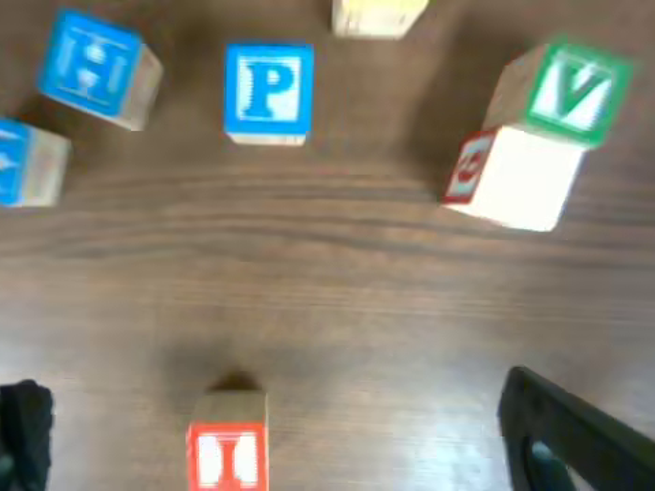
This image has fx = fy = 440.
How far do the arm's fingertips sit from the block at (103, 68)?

The block at (103, 68) is located 128 millimeters from the end effector's fingertips.

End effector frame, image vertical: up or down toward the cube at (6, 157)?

In the gripper's camera frame, the direction toward the cube at (6, 157) is up.

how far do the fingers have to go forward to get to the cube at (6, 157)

For the fingertips to be even with the cube at (6, 157), the arm must advance 88 millimeters.

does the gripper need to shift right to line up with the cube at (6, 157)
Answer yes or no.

no

